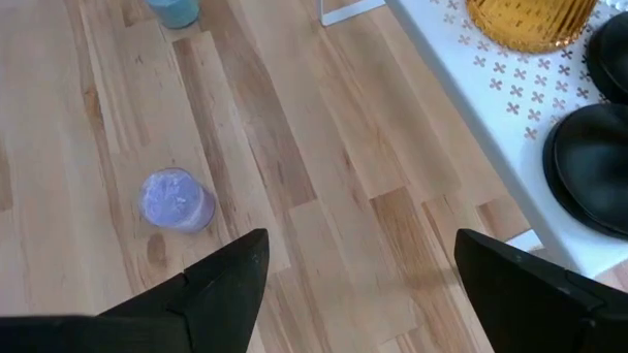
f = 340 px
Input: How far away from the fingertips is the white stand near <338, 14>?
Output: 34.8 cm
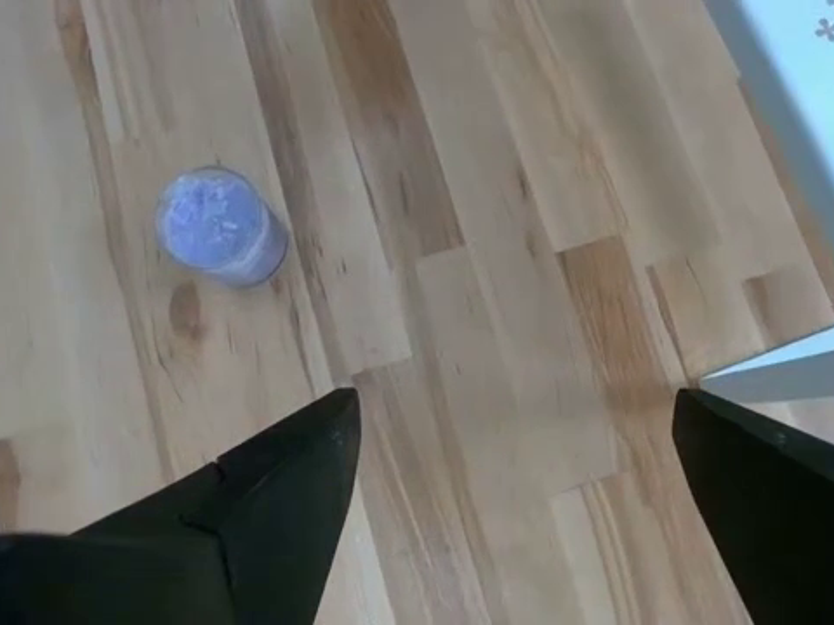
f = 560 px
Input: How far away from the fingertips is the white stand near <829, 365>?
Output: 12.7 cm
